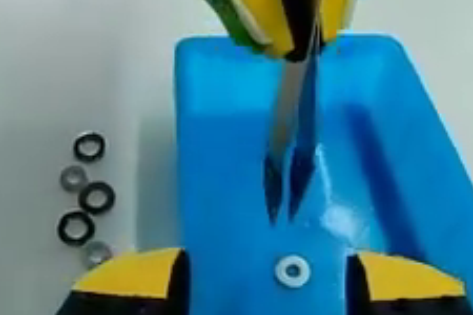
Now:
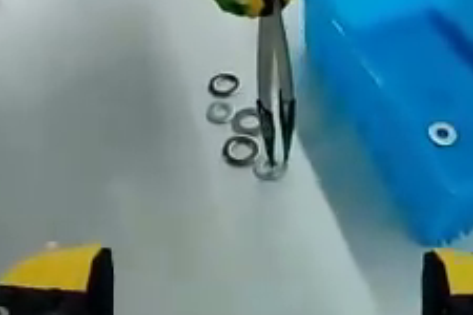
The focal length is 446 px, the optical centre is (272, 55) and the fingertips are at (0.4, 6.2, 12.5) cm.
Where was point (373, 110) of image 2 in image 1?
[211, 226]
